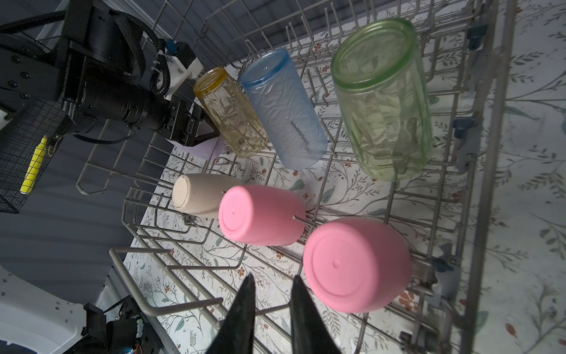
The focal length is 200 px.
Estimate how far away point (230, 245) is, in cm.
40.0
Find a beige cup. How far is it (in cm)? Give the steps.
Pixel: (199, 189)
Opposite edges: (205, 217), (208, 174)
Span in pixels = √((208 − 205)² + (217 − 174)²) = 43 px
Physical span ≈ 6.3 cm
Depth = focal length × physical span / span in pixels = 200 × 6.3 / 43 = 29.3 cm
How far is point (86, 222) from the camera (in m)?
0.617
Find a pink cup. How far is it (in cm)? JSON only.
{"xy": [356, 257], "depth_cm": 13.5}
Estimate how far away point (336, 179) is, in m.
0.318
